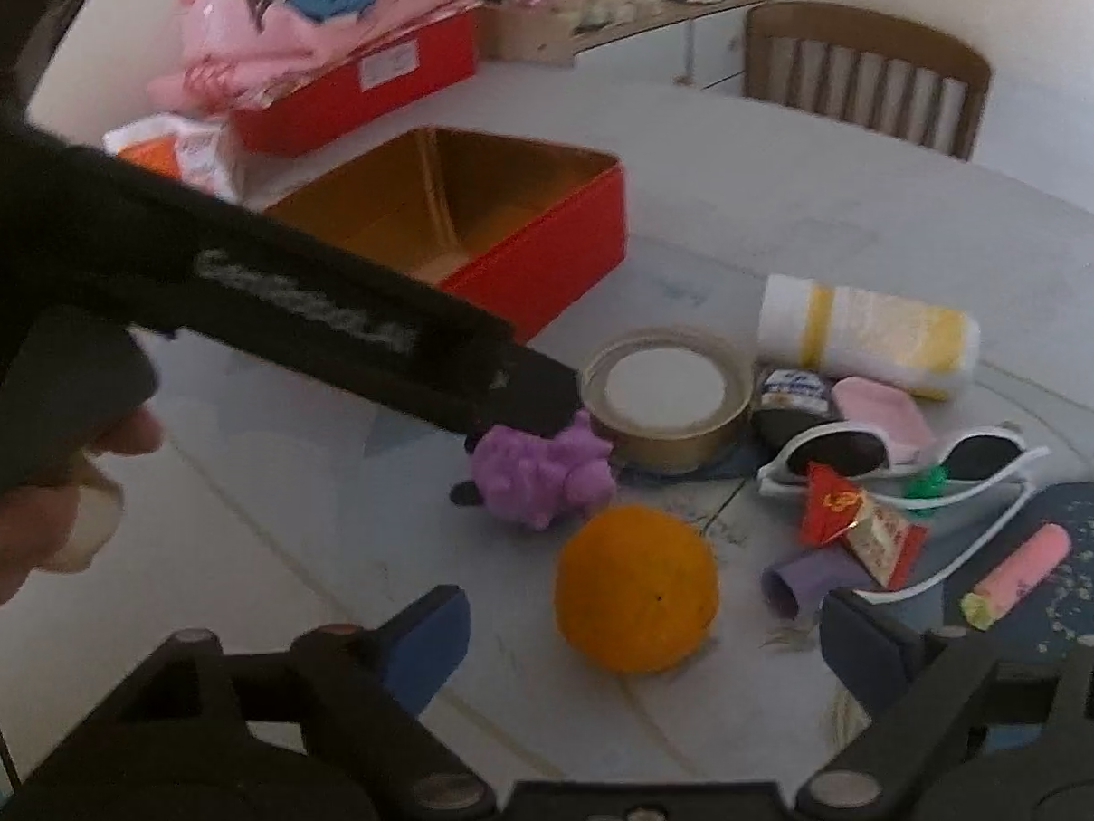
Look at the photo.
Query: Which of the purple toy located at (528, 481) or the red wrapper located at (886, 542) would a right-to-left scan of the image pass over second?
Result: the purple toy
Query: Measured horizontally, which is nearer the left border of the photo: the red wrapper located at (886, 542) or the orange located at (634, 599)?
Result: the orange
